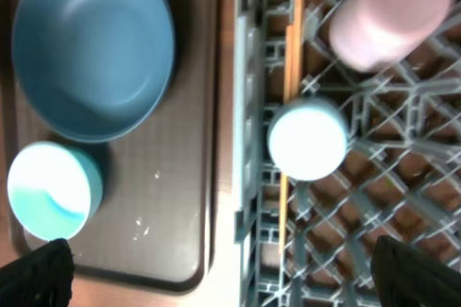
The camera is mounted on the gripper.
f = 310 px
Should the jaws be shifted right to match up with the light-blue cup at (307, 139)?

yep

Please report the distance between the fingertips and the pink cup at (392, 22). Round it.

21 centimeters

What is the forward (approach-axis) distance from the jaw tips to the light-blue cup at (307, 139)? Round it.

14 centimeters

